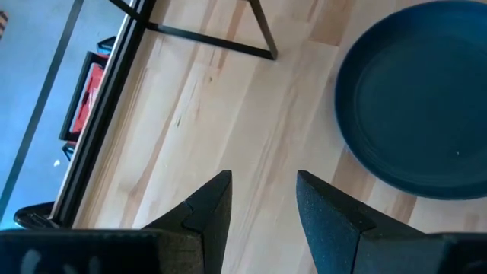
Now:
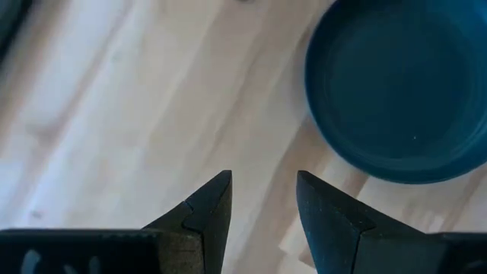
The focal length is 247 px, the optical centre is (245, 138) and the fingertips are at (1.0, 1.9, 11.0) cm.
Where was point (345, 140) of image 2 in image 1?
[384, 165]
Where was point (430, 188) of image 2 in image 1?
[483, 202]
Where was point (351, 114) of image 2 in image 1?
[386, 139]
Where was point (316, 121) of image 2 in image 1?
[351, 150]
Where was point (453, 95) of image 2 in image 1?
out of view
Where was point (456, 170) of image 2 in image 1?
out of view
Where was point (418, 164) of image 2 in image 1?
[465, 179]
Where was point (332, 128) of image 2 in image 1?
[369, 155]
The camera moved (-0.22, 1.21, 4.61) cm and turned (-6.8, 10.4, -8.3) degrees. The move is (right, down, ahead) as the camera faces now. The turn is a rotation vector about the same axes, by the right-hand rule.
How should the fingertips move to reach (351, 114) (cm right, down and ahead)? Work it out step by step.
In image 1: (386, 139)
Lens distortion: small
Without the rotation = (386, 139) rotated by (6.8, -10.4, 8.3) degrees = (332, 126)
Disparity in x = 332 - 351 = -19 px
Pixels from centre = 332 - 245 = 87 px
Depth = (focal length * move right - pixels from centre * move ahead) / disparity = (247 * (-0.22) - 87 * 4.61) / (-19) = (-54.34 - 401.07) / (-19) = -455.41 / (-19) = 24.0 cm
Right of the camera ≈ 10.4 cm
Down from the camera ≈ -2.4 cm
From the fingertips = (right, down, depth) - fingertips = (10.4, -2.4, 24.0) - (1.0, 1.9, 11.0) = (9.4, -4.3, 13.0) cm
Would the fingertips close on that exact spot? no
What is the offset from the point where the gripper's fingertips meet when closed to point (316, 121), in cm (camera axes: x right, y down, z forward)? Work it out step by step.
In image 1: (351, 150)
Lens distortion: small, but the shift is too small to rely on once the turn is undone
Depth by eye ≈ 22.9 cm
Right of the camera = (x - centre x) * depth / focal length = (316 - 245) * 22.9 / 247 = 6.6 cm
Down from the camera = (y - centre y) * depth / focal length = (121 - 138) * 22.9 / 247 = -1.6 cm
From the fingertips = (right, down, depth) - fingertips = (6.6, -1.6, 22.9) - (1.0, 1.9, 11.0) = (5.6, -3.5, 11.9) cm
Would the fingertips close on that exact spot? no
